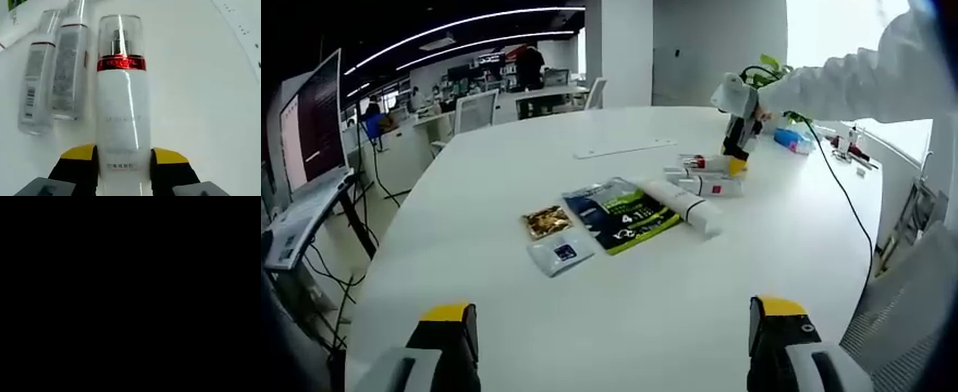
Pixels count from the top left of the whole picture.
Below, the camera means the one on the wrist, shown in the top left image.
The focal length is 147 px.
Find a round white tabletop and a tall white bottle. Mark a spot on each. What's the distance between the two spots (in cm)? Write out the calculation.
Round white tabletop: pixel (227, 80), depth ~ 14.4 cm
Tall white bottle: pixel (120, 115), depth ~ 9.4 cm
Gap across the image ~ 12.7 cm
Depth gap = 14.4 - 9.4 = 5.0 cm
Straight-line distance = sqrt(gap across the image**2 + depth gap**2) = sqrt(12.7**2 + 5.0**2) = 13.6 cm
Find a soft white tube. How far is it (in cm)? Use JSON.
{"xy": [11, 31], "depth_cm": 12.5}
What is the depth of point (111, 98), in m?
0.097
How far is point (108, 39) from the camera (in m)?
0.107
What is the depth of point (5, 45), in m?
0.131
